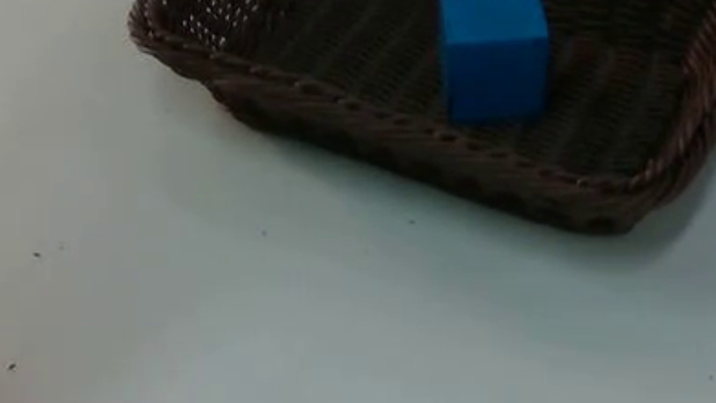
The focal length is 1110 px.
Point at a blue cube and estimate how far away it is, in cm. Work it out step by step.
Position in the image: (497, 50)
Endpoints: (442, 53), (548, 46)
Apparent size = sqrt((548 - 442)^2 + (53 - 46)^2) = 106 px
Physical size ≈ 5.1 cm
Depth = focal length * physical size / apparent size = 1110 * 5.1 / 106 = 53.4 cm
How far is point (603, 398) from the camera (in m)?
0.470
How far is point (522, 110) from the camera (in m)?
0.566
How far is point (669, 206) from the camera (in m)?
0.542
